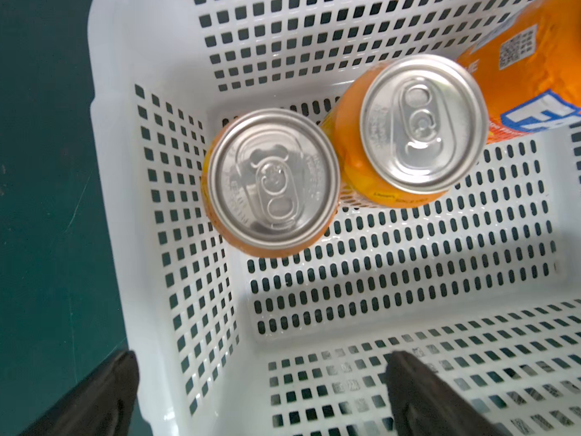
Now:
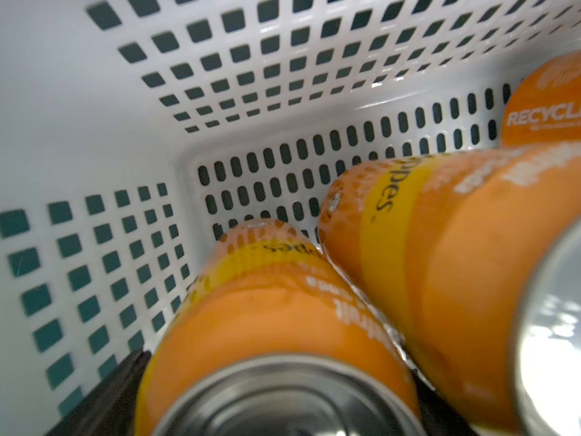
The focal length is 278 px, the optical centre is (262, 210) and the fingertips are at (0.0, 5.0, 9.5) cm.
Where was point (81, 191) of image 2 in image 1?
[164, 96]
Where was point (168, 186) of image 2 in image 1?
[203, 125]
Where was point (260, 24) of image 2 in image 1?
[271, 13]
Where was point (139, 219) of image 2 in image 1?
[188, 132]
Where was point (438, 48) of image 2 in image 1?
[376, 44]
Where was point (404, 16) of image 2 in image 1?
[349, 18]
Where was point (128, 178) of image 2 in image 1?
[184, 104]
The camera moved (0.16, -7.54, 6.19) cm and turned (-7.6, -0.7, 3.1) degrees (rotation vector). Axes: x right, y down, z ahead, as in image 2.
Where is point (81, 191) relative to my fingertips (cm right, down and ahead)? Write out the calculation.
Match in image 1: (164, 96)
Lens distortion: small, but non-square pixels can throw off triangulation
Estimated depth ≈ 9.4 cm
Right of the camera = (x - centre x) · depth / focal length = (81 - 262) · 9.4 / 278 = -6.1 cm
Down from the camera = (y - centre y) · depth / focal length = (191 - 210) · 9.4 / 278 = -0.6 cm
From the fingertips = (right, down, depth) - fingertips = (-6.1, -0.6, 9.4) - (0.0, 5.0, 9.5) = (-6.1, -5.6, -0.1) cm
Between the fingers? no
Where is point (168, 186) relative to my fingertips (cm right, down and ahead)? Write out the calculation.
Match in image 1: (203, 125)
Lens distortion: small
With the camera's turn undone = (203, 125) rotated by (7.6, 0.7, -3.1) degrees = (198, 87)
Shift in y = 87 - 186 = -99 px
Pixels from centre = 87 - 210 = -123 px
Depth = (focal length · move down - pixels from centre · move ahead) / shift = (278 · (-7.54) - (-123) · 6.19) / (-99) = (-2096.12 - (-761.37)) / (-99) = -1334.75 / (-99) = 13.5 cm
Right of the camera = (x - centre x) · depth / focal length = (168 - 262) · 13.5 / 278 = -4.6 cm
Down from the camera = (y - centre y) · depth / focal length = (186 - 210) · 13.5 / 278 = -1.2 cm
From the fingertips = (right, down, depth) - fingertips = (-4.6, -1.2, 13.5) - (0.0, 5.0, 9.5) = (-4.6, -6.2, 4.0) cm
Between the fingers? no
